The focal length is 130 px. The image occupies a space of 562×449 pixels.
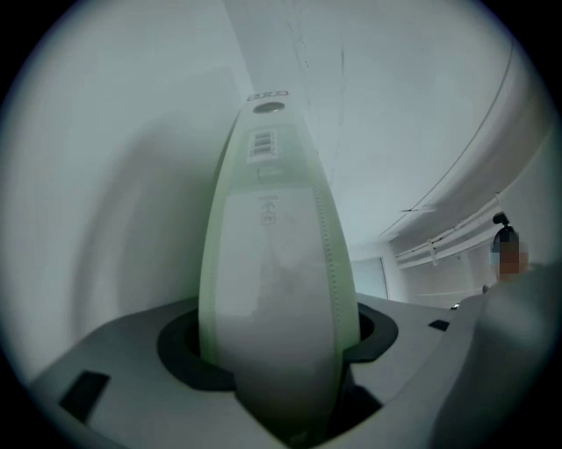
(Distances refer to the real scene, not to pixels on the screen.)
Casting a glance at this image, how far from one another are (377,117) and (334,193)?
0.57 m

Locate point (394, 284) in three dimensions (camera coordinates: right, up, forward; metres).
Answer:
(1.979, -1.062, 1.786)

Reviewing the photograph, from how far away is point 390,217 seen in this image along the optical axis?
1256 mm

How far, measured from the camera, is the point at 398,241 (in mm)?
2067

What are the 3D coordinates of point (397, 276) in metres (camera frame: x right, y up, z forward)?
(2.057, -0.938, 1.826)

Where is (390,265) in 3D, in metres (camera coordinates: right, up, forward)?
(1.957, -0.744, 1.942)

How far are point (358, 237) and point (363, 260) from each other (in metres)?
0.61

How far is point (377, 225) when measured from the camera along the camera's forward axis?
1.47m

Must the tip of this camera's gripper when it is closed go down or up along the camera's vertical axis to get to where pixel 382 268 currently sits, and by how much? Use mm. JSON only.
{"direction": "down", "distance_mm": 741}

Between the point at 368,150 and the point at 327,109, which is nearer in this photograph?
the point at 327,109

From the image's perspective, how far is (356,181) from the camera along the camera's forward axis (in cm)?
79.6

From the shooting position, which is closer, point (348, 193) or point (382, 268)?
point (348, 193)

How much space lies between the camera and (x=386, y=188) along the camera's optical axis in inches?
33.24

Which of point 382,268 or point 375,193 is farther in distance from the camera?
point 382,268

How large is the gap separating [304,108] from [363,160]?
1.469 ft

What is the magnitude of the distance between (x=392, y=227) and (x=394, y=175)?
3.889ft

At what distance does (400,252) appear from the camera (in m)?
1.98

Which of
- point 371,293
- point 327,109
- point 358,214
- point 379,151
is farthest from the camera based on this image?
point 371,293

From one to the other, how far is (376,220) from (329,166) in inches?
41.83

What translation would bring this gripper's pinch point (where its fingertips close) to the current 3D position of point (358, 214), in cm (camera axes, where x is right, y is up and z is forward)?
(75.5, 15.0, 109.5)

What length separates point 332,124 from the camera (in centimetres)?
48.0

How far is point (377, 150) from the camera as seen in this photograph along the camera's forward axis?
572 millimetres

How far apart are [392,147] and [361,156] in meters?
0.19

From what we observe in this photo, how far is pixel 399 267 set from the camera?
6.094 ft

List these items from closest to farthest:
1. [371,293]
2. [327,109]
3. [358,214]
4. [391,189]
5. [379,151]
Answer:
[327,109] → [379,151] → [391,189] → [358,214] → [371,293]

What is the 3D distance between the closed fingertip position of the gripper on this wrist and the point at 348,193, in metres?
0.98
